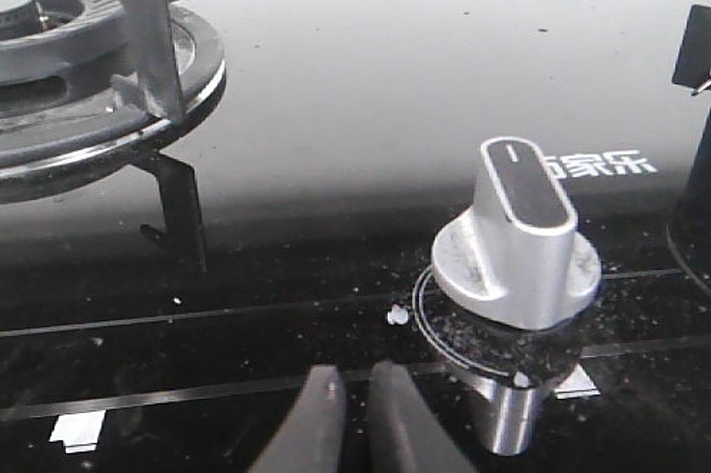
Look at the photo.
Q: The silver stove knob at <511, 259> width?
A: 3.7cm
